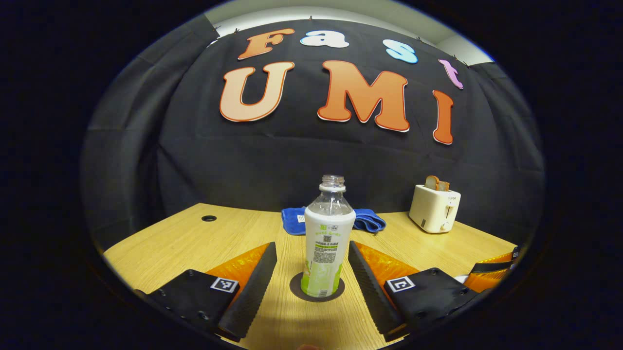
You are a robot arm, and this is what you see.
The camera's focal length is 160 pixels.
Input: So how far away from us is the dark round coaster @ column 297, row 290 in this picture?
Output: 18.6 cm
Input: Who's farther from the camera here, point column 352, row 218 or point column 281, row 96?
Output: point column 281, row 96
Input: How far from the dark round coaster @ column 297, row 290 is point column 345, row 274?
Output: 9.7 cm
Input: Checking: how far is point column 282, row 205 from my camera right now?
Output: 57.0 cm
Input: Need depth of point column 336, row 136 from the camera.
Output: 51.1 cm
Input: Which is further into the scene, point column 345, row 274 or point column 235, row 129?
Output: point column 235, row 129
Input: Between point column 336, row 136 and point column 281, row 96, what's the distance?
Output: 26.2 cm
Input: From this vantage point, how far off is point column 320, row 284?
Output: 16.1 cm
